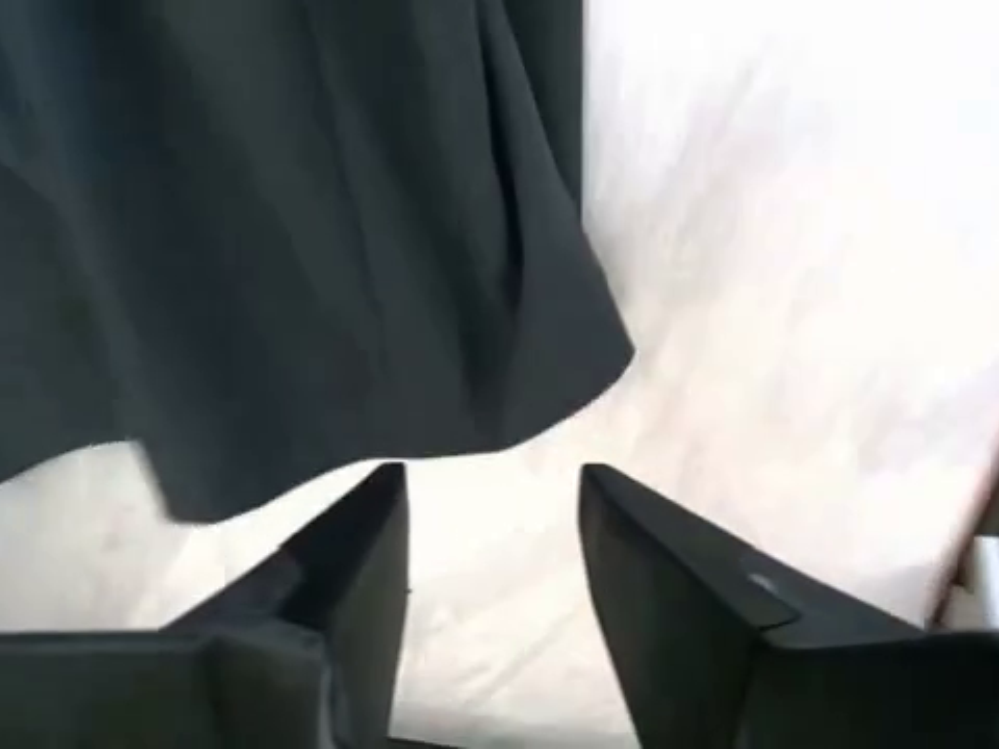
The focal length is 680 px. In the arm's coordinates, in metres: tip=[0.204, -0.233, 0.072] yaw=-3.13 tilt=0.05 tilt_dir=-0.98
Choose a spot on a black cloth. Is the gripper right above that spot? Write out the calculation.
Black cloth: at (182, 225)
Spot straight below the gripper: (477, 370)
Error right in the picture ≈ -0.076 m
Error up in the picture ≈ 0.037 m
Picture right, in the arm's axes = (cos(yaw), sin(yaw)) = (cos(-3.13), sin(-3.13)) = (-1.000, -0.012)
Picture up, in the arm's axes = (-sin(yaw), cos(yaw)) = (0.012, -1.000)
Move = error right × picture right + error up × picture up = -0.076 × (-1.000, -0.012) + 0.037 × (0.012, -1.000) = (0.076, -0.036) m
Target = tip + move = (0.204, -0.233) + (0.076, -0.036) = (0.280, -0.269) m
Length of the move = √(0.076² + (-0.036)²) = 0.084 m
Lined up (within 0.02 m)? 0.084 ≥ 0.02, so no
